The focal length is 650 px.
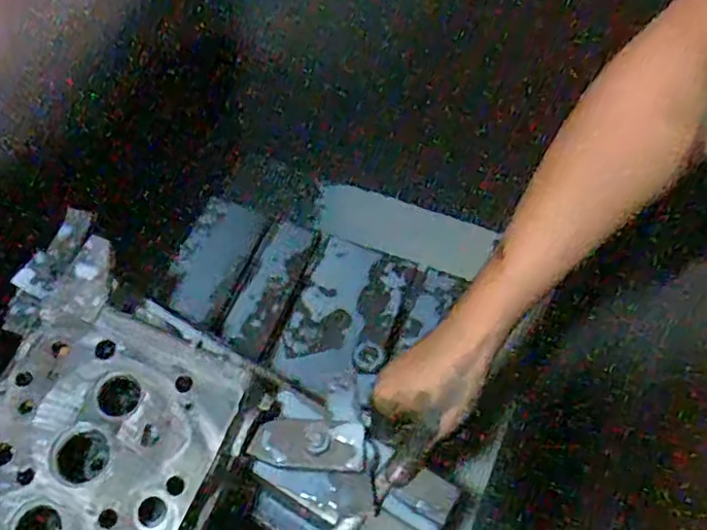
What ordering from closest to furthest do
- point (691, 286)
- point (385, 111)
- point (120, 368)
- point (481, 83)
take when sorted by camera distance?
point (691, 286)
point (120, 368)
point (481, 83)
point (385, 111)

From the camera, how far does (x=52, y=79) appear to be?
732 millimetres

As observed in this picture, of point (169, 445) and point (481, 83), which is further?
point (481, 83)

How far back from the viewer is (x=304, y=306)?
39.86 inches

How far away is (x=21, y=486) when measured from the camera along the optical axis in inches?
16.16

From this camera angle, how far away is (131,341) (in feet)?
1.541

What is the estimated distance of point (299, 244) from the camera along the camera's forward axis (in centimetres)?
104.8

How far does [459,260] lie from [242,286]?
1.143ft

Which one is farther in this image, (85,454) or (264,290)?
(264,290)

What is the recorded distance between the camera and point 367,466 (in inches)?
18.88

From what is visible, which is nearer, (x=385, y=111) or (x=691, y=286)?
(x=691, y=286)

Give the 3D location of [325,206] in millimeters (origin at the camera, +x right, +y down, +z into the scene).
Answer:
(-46, -92, 1035)

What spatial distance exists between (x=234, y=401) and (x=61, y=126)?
1.573ft

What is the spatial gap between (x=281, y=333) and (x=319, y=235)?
177mm

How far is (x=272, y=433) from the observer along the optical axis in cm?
48.2

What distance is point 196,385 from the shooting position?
17.68 inches

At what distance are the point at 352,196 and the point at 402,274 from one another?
15.2 centimetres

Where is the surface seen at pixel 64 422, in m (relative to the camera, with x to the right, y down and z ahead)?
(-0.203, 0.110, 0.433)

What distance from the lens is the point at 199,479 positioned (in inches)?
16.54

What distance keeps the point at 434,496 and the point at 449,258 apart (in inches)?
23.00

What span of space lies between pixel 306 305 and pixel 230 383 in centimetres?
56.0

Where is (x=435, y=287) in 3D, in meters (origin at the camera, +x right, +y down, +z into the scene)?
(0.127, 0.037, 1.034)

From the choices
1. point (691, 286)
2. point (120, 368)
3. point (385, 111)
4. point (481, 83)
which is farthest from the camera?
point (385, 111)
